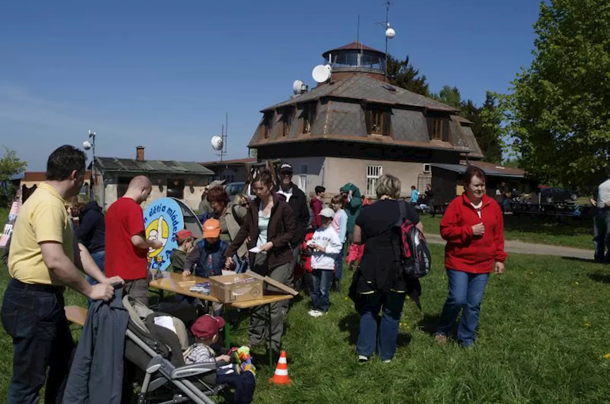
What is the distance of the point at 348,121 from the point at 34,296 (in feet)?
98.4

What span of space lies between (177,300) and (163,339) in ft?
12.0

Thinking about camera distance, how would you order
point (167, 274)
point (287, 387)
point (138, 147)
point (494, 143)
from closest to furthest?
point (287, 387), point (167, 274), point (138, 147), point (494, 143)

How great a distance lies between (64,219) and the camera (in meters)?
3.87

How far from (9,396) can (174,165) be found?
40.8 metres

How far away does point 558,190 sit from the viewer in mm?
47750

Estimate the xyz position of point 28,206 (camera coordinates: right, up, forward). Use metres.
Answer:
(-1.96, -0.03, 3.80)

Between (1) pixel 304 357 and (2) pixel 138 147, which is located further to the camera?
(2) pixel 138 147

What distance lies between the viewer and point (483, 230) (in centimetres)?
599

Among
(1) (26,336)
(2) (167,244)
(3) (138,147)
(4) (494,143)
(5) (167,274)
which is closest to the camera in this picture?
(1) (26,336)

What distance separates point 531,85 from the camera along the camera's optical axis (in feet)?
78.7

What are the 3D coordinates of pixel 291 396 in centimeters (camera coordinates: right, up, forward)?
(-13, -186, 513)

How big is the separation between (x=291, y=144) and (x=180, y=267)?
2897cm

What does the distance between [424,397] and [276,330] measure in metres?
2.09

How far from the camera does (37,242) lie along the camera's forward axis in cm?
371

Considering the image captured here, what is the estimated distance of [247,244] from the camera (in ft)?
23.1

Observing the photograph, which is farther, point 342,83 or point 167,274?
point 342,83

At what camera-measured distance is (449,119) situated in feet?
121

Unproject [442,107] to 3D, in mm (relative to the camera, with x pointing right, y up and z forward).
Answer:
(9250, 6302, 35906)

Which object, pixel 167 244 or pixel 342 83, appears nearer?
pixel 167 244

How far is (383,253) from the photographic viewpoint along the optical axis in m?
5.61

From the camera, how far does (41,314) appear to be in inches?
151

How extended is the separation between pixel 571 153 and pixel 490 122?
436 cm
